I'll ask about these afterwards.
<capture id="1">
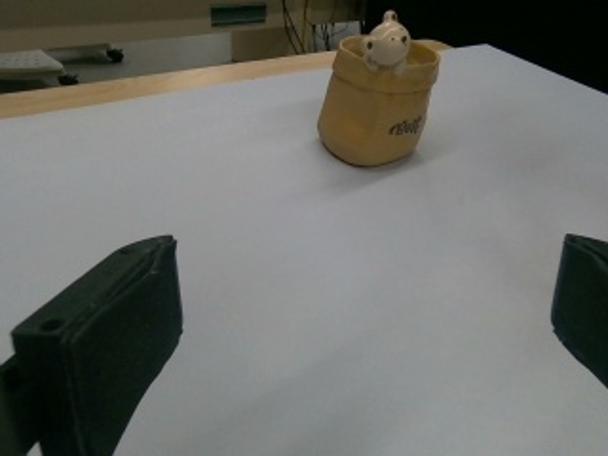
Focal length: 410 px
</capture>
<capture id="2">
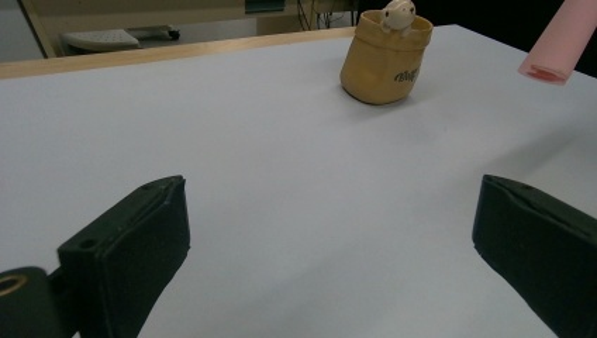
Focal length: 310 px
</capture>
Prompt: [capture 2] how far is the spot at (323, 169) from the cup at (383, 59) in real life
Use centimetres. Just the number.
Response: 13.6

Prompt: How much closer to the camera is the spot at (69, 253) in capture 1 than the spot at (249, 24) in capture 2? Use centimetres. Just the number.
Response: 202.6

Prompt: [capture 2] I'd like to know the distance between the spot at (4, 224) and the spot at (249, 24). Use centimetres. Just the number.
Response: 235.8

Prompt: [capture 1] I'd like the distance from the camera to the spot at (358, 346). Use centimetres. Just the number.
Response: 19.5

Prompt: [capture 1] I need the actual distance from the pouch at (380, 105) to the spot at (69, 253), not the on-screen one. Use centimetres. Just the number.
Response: 21.1

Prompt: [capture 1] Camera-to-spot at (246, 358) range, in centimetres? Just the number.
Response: 18.7

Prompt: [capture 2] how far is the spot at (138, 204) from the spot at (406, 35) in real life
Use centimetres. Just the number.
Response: 28.4

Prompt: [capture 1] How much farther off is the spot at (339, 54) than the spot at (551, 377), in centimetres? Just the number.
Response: 9.8

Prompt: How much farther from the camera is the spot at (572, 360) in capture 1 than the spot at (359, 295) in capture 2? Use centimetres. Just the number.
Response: 3.1

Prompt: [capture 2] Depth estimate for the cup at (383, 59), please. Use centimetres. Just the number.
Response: 29.6

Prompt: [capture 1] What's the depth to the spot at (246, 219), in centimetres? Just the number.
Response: 25.9

